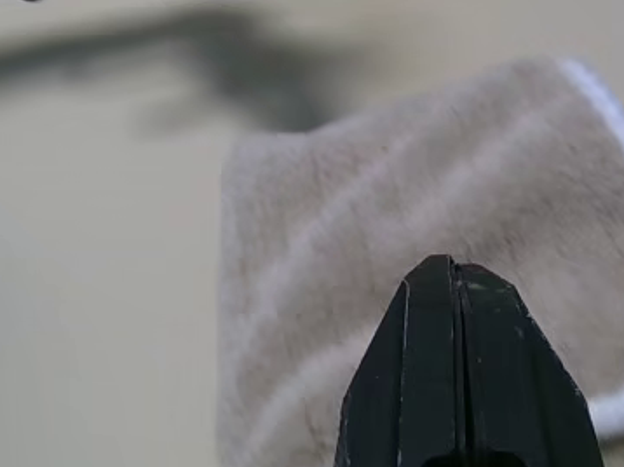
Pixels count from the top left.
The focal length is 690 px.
[INFO] less depth (pixel <7, 396> vs pixel <380, 9>): Pixel <7, 396>.
[INFO] depth separation pixel <70, 446> to pixel <241, 107>: 143 mm.
[INFO] more remote of pixel <6, 162> and pixel <194, 253>: Pixel <6, 162>.
[INFO] distance from camera to pixel <28, 304>: 242 mm.
[INFO] true distance pixel <7, 396> to pixel <241, 107>: 177 mm.
